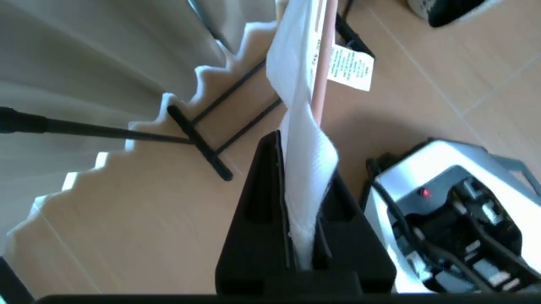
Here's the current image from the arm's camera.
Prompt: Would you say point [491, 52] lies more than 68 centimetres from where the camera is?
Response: yes

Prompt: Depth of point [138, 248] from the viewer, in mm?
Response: around 1143 millimetres

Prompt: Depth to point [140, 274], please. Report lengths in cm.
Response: around 114.0 centimetres

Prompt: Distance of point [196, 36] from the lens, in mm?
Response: around 831 millimetres

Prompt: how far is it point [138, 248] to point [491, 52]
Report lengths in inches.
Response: around 63.4 inches

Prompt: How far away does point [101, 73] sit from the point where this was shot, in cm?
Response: around 68.1 centimetres

